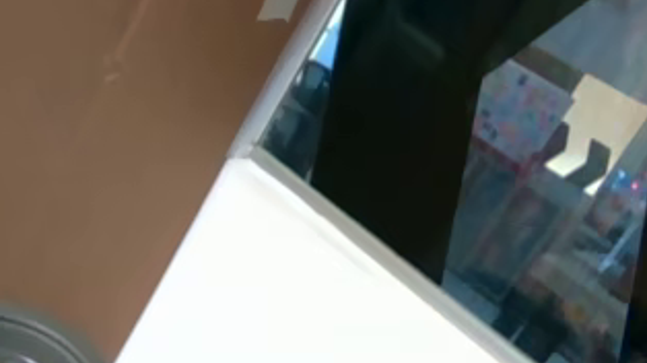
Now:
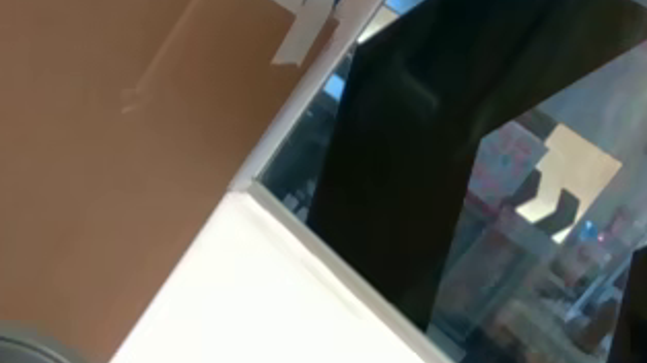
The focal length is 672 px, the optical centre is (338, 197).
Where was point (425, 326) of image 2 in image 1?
[441, 282]
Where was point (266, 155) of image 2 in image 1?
[265, 118]
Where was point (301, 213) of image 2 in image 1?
[307, 175]
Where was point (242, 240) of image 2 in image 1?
[248, 207]
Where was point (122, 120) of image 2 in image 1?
[104, 90]
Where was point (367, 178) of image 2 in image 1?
[368, 131]
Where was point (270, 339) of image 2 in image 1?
[283, 304]
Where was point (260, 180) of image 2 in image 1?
[261, 144]
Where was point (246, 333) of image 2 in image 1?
[258, 300]
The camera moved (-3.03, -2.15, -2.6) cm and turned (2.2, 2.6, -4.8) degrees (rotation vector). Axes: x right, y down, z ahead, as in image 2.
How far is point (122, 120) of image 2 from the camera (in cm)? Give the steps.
In image 1: (104, 90)
Lens distortion: small
Corrected for the turn = (104, 90) rotated by (-2.2, -2.6, 4.8) degrees = (80, 94)
Disparity in x = 80 − 122 = -42 px
Pixels from centre = 80 − 338 = -258 px
Depth = (focal length × move right − pixels from centre × move ahead) ÷ disparity = (672 × (-3.03) − (-258) × (-2.6)) ÷ (-42) = (-2036.16 − 670.8) ÷ (-42) = -2706.96 ÷ (-42) = 64.5 cm
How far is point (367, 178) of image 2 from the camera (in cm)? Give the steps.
In image 1: (368, 131)
Lens distortion: small
Corrected for the turn = (368, 131) rotated by (-2.2, -2.6, 4.8) degrees = (342, 158)
Disparity in x = 342 − 367 = -25 px
Pixels from centre = 342 − 338 = 4 px
Depth = (focal length × move right − pixels from centre × move ahead) ÷ disparity = (672 × (-3.03) − 4 × (-2.6)) ÷ (-25) = (-2036.16 − (-10.4)) ÷ (-25) = -2025.76 ÷ (-25) = 81.0 cm
